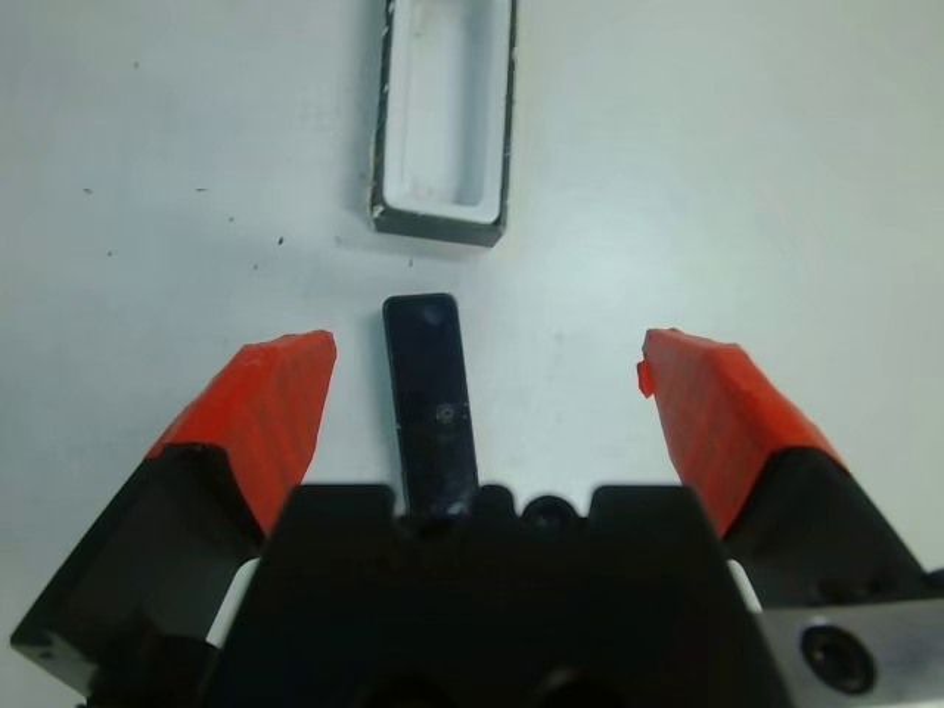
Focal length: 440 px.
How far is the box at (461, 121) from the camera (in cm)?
15.8
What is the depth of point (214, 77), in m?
0.156
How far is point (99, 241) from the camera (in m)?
0.147
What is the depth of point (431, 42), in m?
0.174
